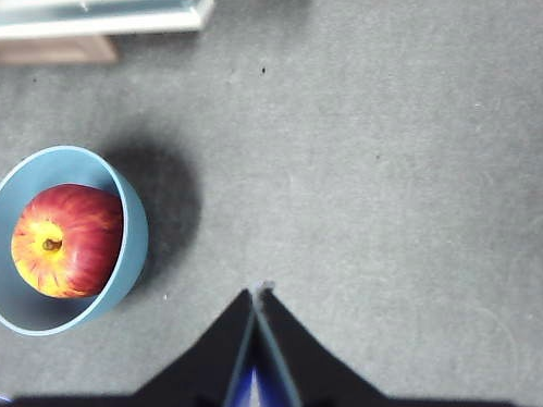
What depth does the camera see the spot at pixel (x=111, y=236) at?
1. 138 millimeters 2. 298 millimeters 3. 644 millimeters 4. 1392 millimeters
2

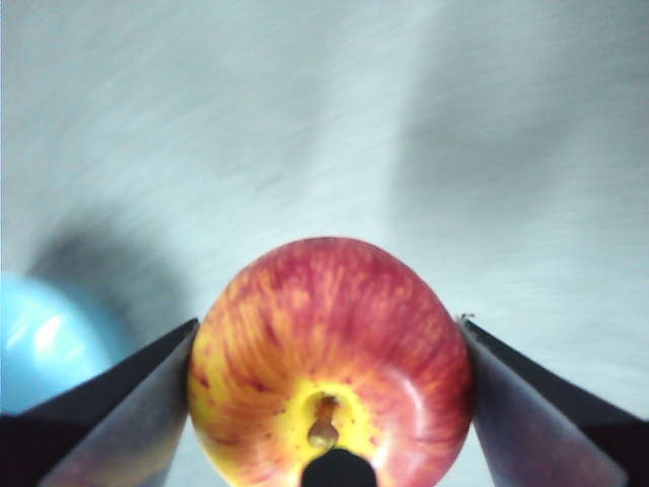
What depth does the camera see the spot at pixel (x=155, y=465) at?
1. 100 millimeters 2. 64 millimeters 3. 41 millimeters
1

